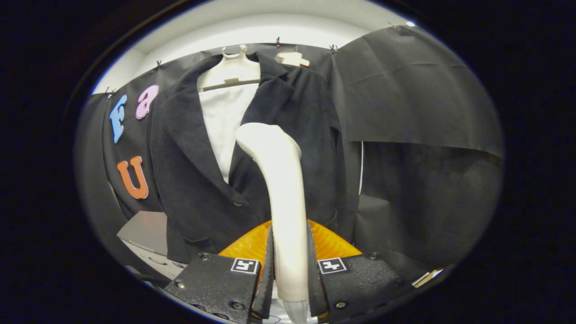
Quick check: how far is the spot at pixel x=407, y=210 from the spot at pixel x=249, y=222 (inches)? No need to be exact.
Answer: 30 inches
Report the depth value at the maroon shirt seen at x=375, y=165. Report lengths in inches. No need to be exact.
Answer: No maroon shirt in view
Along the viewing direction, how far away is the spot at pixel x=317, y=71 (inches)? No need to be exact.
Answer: 29 inches
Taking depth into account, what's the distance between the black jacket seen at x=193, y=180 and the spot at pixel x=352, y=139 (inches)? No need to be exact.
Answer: 31 inches
